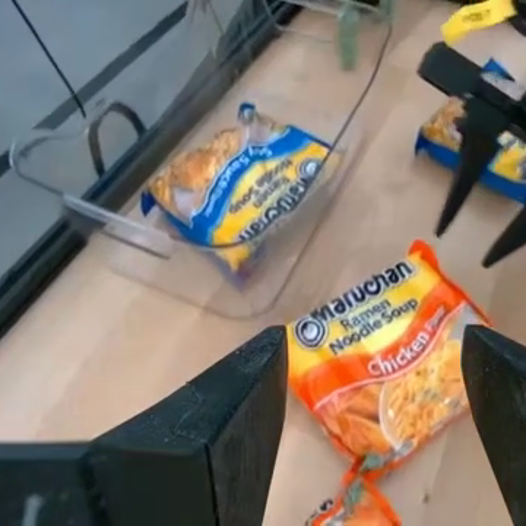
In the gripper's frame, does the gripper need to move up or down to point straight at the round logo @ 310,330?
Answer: down
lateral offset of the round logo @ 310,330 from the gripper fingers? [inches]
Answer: left by 1.0
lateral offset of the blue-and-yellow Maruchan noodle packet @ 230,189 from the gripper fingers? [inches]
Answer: left by 3.5
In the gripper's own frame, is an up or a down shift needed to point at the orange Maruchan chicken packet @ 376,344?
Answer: down
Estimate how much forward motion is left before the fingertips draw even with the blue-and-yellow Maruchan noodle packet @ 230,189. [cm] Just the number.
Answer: 25.3
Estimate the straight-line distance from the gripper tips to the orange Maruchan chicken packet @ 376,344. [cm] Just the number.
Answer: 18.4
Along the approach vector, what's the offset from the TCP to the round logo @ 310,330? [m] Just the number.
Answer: 0.167
